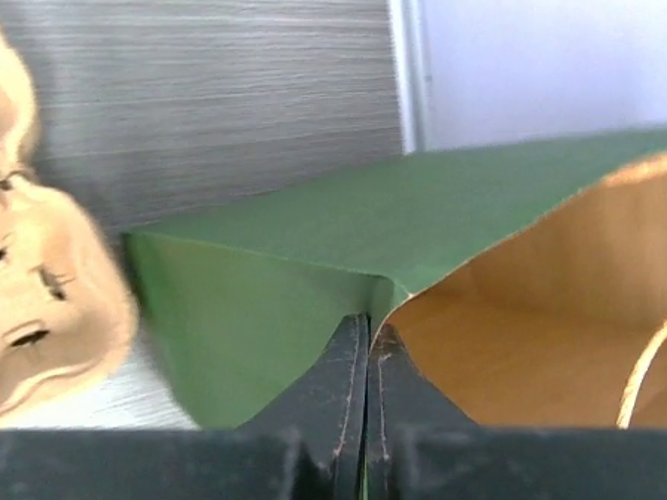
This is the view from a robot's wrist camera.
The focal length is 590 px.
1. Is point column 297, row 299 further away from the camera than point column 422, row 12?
Nope.
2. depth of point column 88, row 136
About 0.361 meters.
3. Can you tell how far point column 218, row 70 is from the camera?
About 0.389 meters.
